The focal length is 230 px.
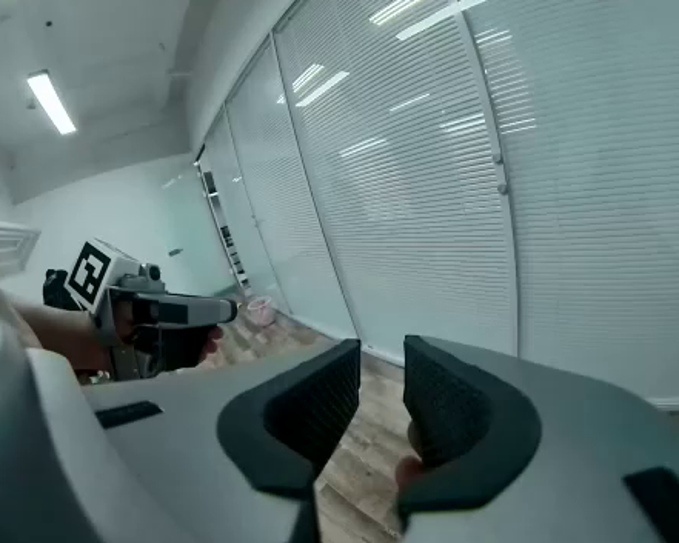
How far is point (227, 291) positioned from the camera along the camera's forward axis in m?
4.043

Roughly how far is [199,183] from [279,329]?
280.4 centimetres

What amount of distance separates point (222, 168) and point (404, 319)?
262.4 cm

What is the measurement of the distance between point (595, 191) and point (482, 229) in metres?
0.410

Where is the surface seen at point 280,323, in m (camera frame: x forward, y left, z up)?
(2.681, 0.659, -0.593)

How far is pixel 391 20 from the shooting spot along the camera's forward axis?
583 mm

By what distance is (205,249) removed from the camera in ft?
12.299

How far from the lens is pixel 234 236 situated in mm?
3024

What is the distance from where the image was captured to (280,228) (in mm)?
1932

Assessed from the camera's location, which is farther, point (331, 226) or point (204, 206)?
point (204, 206)

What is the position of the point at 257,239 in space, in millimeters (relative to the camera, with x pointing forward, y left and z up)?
(2412, 856, 316)

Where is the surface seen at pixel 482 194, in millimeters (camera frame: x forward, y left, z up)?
(689, -504, 261)

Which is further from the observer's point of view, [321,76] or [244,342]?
[244,342]

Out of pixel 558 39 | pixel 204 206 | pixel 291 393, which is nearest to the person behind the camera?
pixel 291 393

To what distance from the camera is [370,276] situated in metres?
1.341

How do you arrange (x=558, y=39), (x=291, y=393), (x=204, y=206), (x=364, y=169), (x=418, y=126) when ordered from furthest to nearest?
(x=204, y=206)
(x=364, y=169)
(x=418, y=126)
(x=558, y=39)
(x=291, y=393)

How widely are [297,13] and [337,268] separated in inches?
64.89

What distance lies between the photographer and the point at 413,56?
610 mm

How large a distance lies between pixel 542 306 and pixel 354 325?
122.9cm

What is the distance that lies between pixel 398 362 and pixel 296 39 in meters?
2.148

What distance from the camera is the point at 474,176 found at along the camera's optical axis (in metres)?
0.678

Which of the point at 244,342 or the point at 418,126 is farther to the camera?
the point at 244,342

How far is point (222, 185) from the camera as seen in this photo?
8.996 ft
